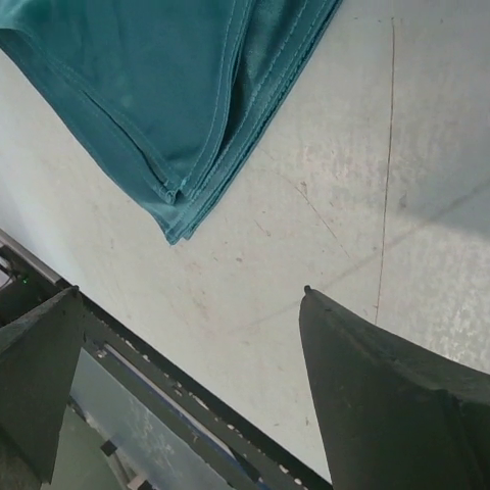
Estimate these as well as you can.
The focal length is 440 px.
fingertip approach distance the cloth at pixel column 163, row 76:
10.0cm
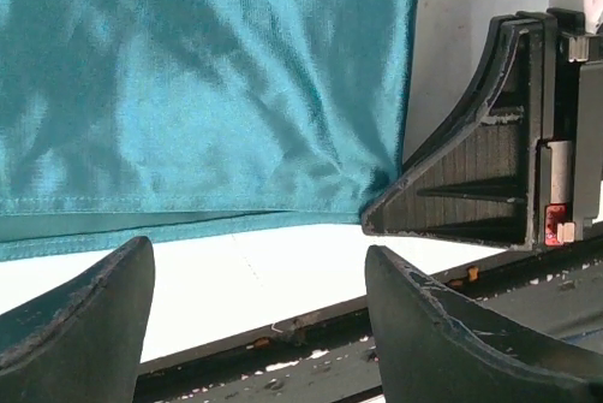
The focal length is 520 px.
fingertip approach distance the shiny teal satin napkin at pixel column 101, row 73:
10.2cm
